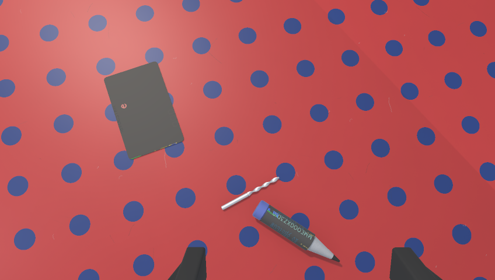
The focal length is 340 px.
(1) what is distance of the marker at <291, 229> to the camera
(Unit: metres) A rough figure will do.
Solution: 0.29 metres
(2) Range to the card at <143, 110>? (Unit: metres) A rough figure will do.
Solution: 0.32 metres
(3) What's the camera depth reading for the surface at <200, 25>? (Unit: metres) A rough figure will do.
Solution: 0.34 metres
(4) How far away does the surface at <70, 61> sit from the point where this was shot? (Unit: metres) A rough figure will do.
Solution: 0.33 metres
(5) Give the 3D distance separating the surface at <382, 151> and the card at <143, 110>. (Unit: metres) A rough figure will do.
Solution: 0.23 metres
